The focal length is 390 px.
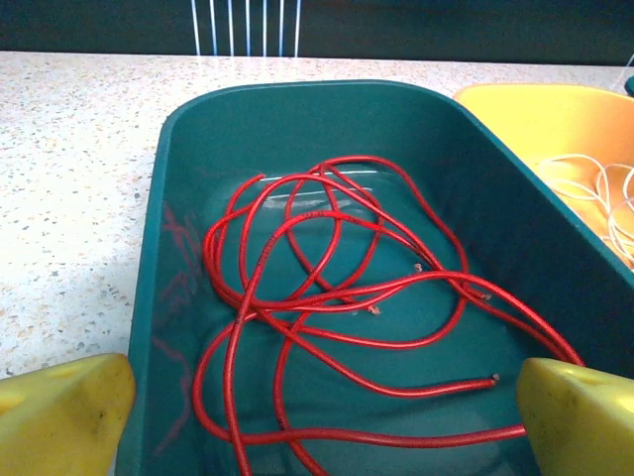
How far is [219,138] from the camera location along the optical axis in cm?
22.2

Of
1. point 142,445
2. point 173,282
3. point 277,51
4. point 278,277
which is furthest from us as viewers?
point 277,51

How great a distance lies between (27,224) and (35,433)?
19.7 cm

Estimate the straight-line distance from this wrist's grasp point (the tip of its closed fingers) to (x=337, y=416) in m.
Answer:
0.073

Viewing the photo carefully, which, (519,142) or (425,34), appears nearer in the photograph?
(519,142)

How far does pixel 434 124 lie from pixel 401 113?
0.071ft

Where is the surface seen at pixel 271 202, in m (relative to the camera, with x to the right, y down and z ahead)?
(-0.028, -0.022, 0.244)

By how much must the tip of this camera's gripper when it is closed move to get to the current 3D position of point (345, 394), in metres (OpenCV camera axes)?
(0.011, 0.032, 0.069)

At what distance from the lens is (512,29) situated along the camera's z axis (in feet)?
1.604

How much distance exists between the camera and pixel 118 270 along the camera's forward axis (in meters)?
0.202

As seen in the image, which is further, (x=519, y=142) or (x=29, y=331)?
(x=519, y=142)

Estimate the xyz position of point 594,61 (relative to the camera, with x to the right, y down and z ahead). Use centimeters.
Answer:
(40.0, -25.2, 54.9)

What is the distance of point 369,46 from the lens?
1.520ft

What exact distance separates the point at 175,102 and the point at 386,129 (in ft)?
0.654

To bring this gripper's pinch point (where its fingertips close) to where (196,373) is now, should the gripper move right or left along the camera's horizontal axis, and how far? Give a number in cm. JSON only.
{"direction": "left", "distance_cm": 4.5}

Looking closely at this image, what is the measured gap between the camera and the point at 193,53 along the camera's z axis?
1.389ft

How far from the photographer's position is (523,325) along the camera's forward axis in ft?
0.588

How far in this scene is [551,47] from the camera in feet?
1.698

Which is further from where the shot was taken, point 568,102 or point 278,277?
point 568,102

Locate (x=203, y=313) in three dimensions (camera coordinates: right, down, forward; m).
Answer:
(-0.052, 0.035, 0.177)

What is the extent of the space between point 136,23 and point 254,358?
0.388 metres

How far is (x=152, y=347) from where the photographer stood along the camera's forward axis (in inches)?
4.12

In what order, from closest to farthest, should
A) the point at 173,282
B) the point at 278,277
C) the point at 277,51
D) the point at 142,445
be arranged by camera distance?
the point at 142,445 → the point at 173,282 → the point at 278,277 → the point at 277,51

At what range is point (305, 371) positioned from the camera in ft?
0.549

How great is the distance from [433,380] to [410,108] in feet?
0.514

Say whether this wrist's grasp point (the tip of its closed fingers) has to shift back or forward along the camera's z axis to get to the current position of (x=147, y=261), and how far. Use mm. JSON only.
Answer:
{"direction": "forward", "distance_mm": 29}

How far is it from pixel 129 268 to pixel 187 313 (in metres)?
0.072
